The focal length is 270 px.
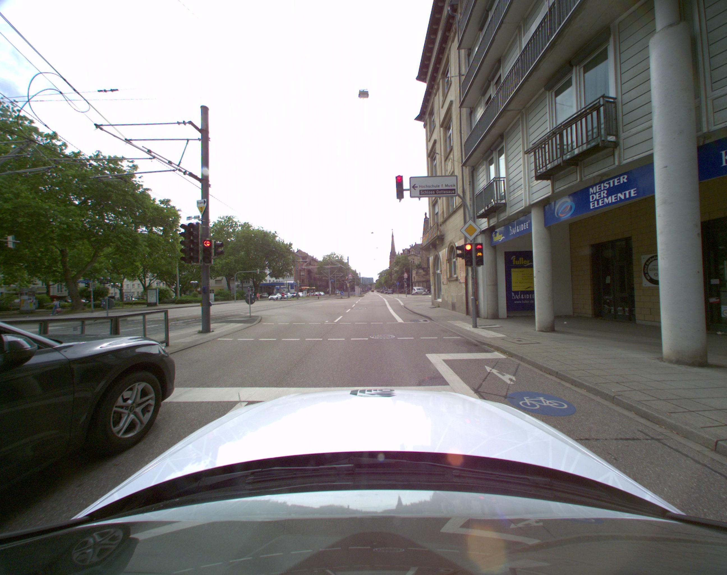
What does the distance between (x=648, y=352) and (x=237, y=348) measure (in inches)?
355

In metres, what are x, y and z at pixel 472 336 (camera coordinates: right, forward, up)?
(3.15, 8.27, -1.51)

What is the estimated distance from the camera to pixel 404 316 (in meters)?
15.1

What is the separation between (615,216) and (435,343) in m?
8.55

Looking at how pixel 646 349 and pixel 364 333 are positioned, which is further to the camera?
pixel 364 333

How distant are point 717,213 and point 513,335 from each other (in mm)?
5824

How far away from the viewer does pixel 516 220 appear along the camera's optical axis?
32.4 feet

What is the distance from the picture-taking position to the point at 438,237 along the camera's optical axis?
57.6 ft

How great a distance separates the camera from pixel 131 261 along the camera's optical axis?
128ft

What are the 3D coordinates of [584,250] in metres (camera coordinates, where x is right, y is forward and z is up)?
(9.00, 11.36, 1.46)

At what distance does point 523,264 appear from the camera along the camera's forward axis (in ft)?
40.1

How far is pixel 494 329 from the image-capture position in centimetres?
929

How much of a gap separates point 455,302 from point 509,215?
22.2 ft

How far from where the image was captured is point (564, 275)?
12131 mm

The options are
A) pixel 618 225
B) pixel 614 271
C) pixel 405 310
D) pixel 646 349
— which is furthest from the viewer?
pixel 405 310

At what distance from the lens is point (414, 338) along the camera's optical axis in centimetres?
804

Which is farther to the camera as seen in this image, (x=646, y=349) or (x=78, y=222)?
(x=78, y=222)

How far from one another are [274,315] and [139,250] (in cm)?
2359

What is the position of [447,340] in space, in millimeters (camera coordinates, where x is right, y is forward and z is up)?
(2225, 7685, -1523)

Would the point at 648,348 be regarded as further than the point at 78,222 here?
No

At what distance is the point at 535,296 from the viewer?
855 cm

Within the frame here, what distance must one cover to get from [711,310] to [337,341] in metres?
10.6

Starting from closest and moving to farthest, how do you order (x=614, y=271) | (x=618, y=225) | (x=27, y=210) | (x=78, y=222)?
(x=618, y=225) < (x=614, y=271) < (x=27, y=210) < (x=78, y=222)
